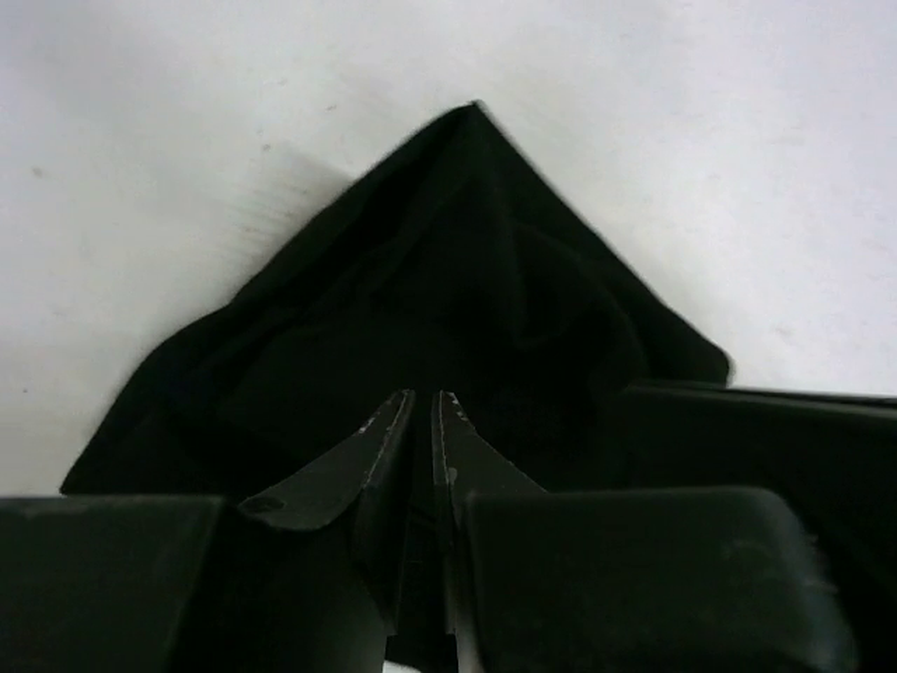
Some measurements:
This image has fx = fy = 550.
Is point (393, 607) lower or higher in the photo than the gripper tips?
Lower.

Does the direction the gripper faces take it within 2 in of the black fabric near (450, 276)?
Yes.

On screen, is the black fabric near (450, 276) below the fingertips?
No.

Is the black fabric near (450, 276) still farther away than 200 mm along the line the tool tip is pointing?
No.

